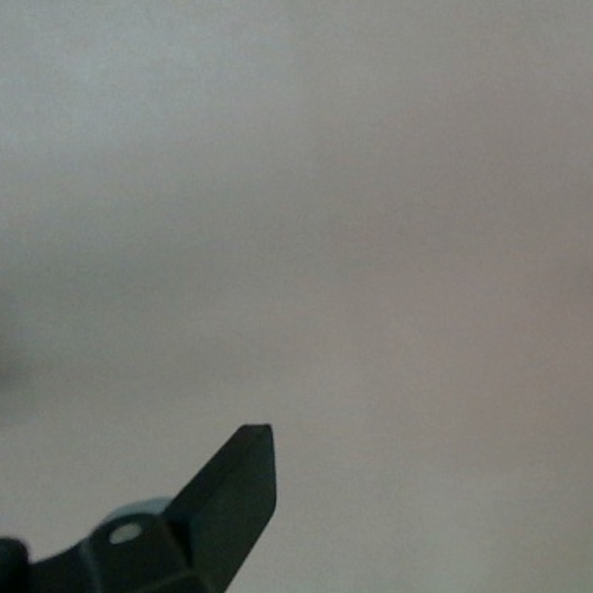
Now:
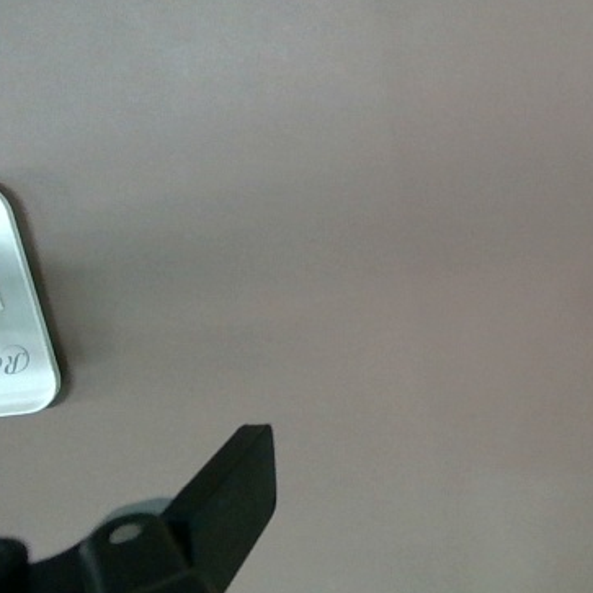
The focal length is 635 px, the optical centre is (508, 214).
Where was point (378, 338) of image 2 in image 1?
[309, 344]
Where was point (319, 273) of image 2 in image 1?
[243, 281]
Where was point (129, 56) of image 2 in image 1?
[23, 63]
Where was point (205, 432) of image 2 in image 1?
[133, 450]
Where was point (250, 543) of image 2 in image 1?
on the gripper
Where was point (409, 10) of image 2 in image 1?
[320, 7]
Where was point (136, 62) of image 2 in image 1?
[31, 69]
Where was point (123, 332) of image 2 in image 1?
[37, 353]
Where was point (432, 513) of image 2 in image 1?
[375, 516]
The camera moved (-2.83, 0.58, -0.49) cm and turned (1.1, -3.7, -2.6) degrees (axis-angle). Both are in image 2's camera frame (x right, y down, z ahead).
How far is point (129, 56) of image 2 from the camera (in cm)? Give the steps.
Match in image 1: (23, 63)
Lens distortion: too large to triangulate
Estimated depth ≈ 52.4 cm
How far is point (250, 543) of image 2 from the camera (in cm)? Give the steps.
Match in image 1: it moves with the camera, so can't triangulate
Estimated depth ≈ 13.7 cm
